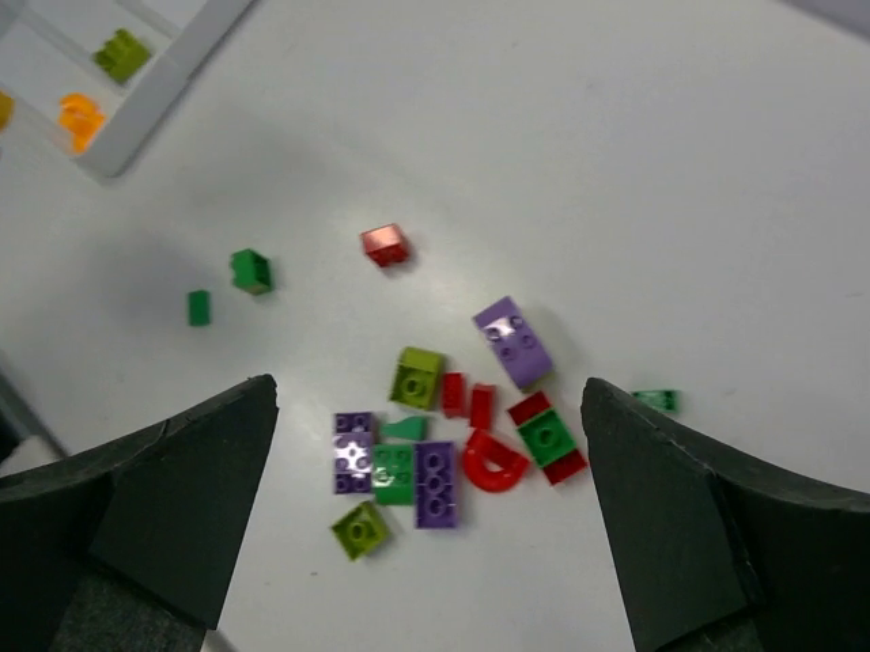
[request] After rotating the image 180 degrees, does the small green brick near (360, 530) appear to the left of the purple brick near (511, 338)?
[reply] No
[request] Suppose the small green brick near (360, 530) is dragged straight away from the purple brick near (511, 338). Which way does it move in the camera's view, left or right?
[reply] Left
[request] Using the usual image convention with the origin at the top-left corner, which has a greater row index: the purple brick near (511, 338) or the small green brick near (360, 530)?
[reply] The small green brick
